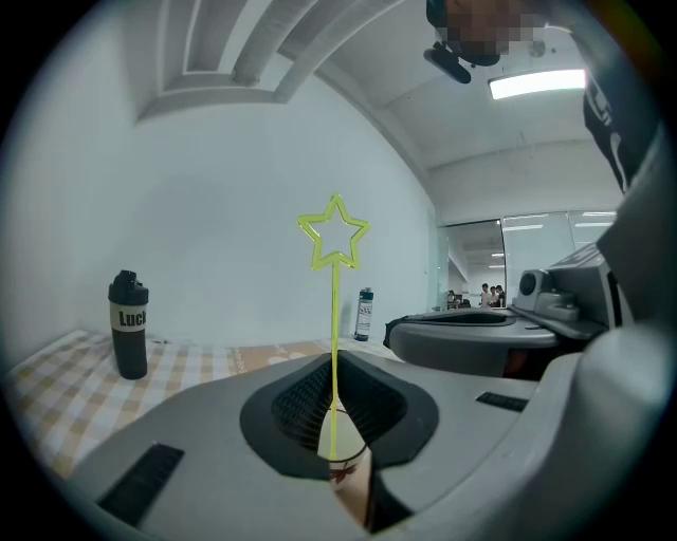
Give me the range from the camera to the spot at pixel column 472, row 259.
Its depth is about 352.3 centimetres.

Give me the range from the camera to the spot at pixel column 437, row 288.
Its depth is about 194.5 centimetres.

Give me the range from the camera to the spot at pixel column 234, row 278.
Its depth is about 47.5 centimetres.

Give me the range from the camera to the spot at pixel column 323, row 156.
Its depth is about 72.7 centimetres.

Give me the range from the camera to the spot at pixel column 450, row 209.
Its depth is about 231.0 centimetres.

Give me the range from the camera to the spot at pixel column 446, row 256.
Its depth is about 227.3 centimetres.

